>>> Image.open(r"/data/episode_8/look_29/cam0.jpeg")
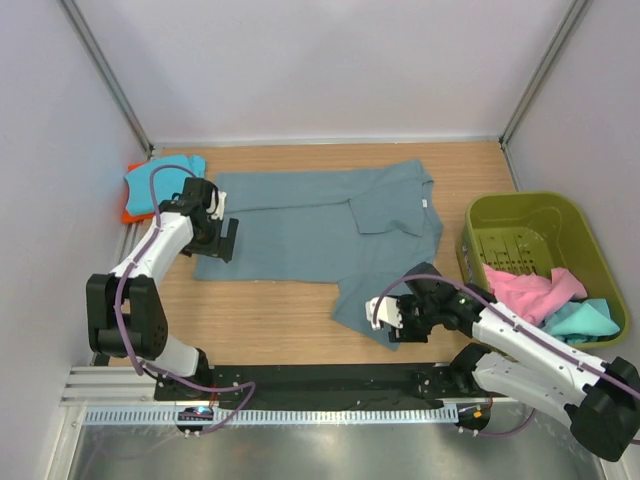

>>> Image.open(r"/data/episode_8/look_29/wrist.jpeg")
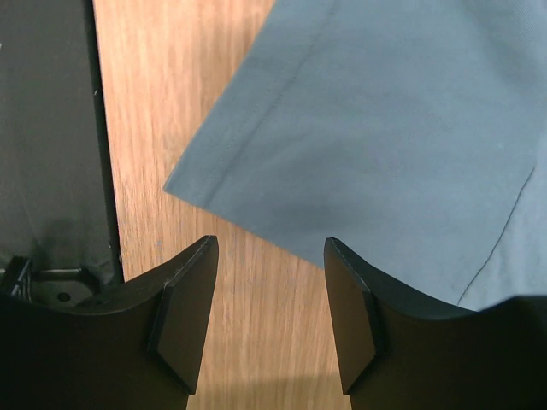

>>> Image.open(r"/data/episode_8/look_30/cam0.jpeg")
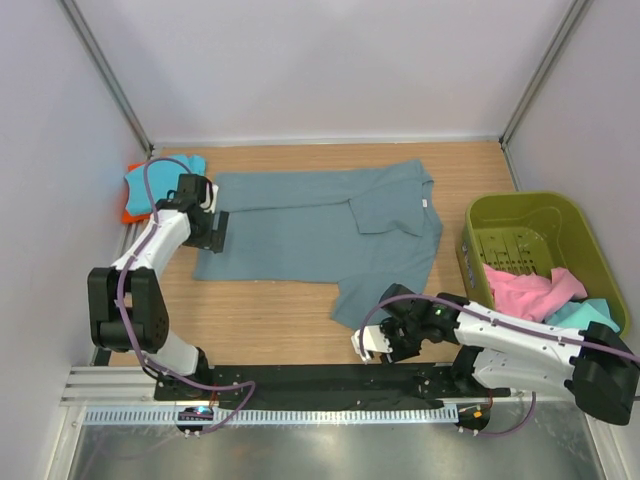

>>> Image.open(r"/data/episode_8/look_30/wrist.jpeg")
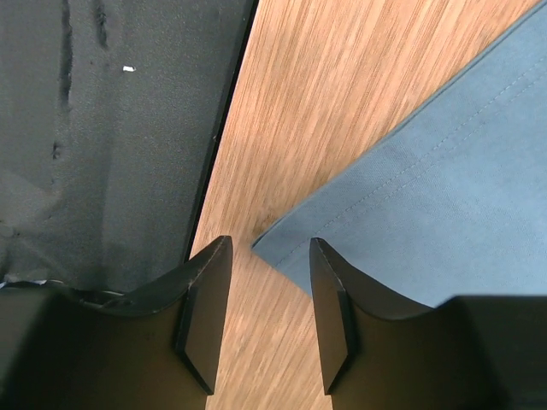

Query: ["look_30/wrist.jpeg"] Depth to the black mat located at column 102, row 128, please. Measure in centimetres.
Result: 13.3
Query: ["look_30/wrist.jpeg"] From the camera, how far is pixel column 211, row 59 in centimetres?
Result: 12.5
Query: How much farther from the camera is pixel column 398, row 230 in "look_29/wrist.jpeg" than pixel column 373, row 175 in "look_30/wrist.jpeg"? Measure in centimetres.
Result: 5.1
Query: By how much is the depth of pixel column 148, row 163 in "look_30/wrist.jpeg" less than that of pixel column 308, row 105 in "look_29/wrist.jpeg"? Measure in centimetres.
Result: 2.6
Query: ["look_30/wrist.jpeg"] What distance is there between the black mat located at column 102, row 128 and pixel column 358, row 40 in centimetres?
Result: 10.5
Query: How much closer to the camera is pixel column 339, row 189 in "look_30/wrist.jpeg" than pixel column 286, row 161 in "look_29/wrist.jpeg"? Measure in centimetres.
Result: 2.4
